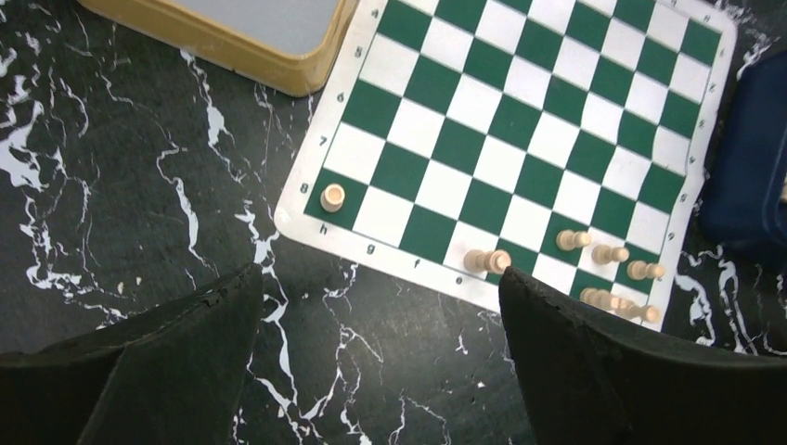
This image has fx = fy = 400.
How far must the jaws travel forward to reach the level of the board at x=515, y=120, in millimetres?

193mm

Say whether the small round-headed tan pawn at x=572, y=240 is less than 100mm from the pincer tips. Write 1 for yes and 0 for no.

0

Is it a move to the right to line the TCP up with the board at x=515, y=120? Write 1 for yes and 0 for no.

1

